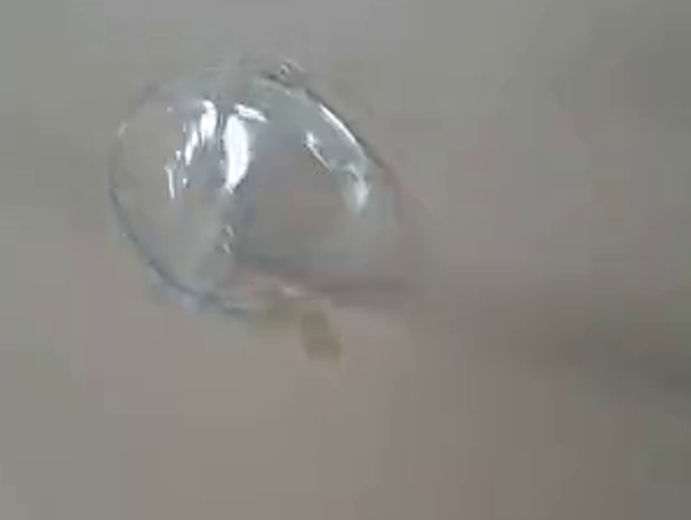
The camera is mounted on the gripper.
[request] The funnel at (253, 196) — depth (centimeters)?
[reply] 40.9
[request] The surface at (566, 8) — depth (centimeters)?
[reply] 35.9
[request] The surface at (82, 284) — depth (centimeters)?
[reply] 44.4
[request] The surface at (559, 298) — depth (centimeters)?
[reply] 38.8
